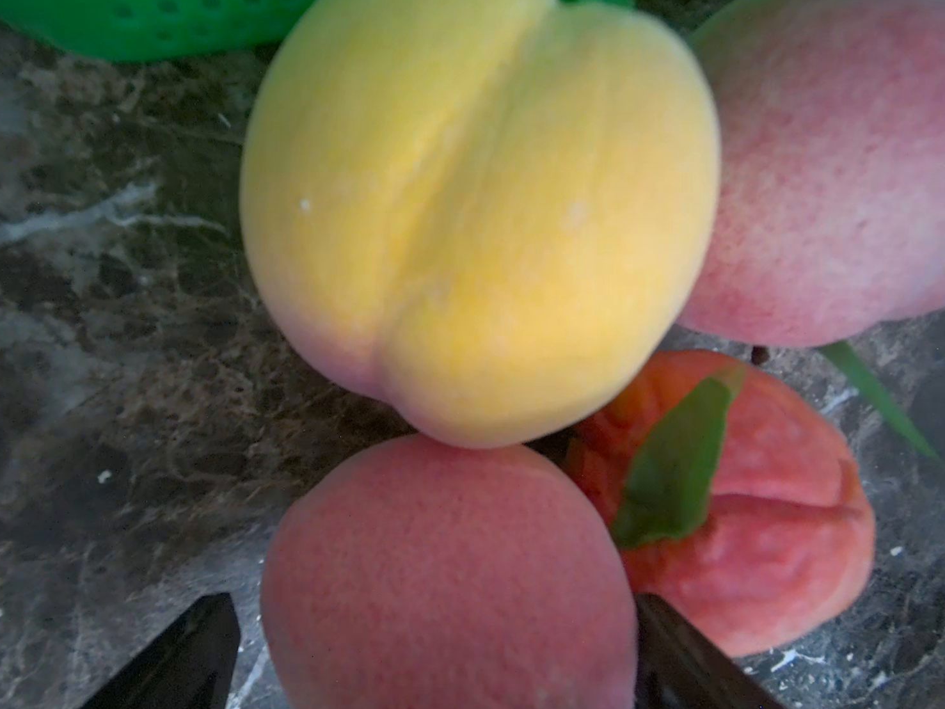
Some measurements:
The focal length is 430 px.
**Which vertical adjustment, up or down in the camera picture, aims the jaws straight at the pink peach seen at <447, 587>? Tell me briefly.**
Direction: up.

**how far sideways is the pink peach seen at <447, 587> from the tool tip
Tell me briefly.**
0.3 centimeters to the right.

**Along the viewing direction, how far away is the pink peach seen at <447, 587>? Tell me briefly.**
Approximately 6.9 centimeters.

